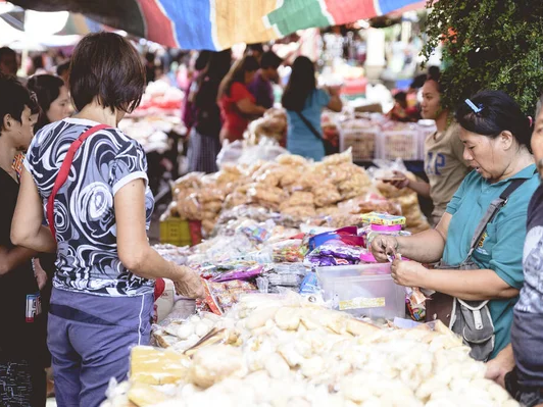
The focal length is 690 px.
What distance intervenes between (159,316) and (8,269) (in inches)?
26.8

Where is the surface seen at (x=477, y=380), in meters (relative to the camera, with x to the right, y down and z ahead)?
(0.61, 0.53, 2.06)

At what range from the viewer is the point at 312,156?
764 centimetres

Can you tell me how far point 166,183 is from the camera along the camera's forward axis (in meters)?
11.3

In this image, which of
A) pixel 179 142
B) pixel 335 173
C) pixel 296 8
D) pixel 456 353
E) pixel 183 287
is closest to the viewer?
pixel 456 353

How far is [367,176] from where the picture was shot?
586cm

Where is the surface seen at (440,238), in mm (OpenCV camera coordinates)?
(765, 157, 3121)

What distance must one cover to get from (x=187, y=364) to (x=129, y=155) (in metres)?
0.73

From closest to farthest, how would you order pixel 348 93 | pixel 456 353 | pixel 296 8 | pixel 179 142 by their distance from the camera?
pixel 456 353, pixel 296 8, pixel 179 142, pixel 348 93

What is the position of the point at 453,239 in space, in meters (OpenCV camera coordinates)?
(0.75, 0.15, 2.85)

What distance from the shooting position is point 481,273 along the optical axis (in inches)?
99.4

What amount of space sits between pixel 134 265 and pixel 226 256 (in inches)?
64.5

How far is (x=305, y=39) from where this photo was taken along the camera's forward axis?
12224 mm

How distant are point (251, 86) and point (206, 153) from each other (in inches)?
45.0

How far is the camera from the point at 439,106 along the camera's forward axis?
15.5ft

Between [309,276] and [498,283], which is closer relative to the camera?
[498,283]

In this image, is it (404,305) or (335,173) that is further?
(335,173)

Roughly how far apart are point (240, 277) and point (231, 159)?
14.2ft

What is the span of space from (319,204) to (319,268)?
101 inches

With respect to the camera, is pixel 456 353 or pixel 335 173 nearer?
pixel 456 353

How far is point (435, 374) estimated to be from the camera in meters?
2.06

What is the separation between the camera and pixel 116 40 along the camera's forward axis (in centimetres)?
246

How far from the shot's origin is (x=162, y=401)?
6.47 feet
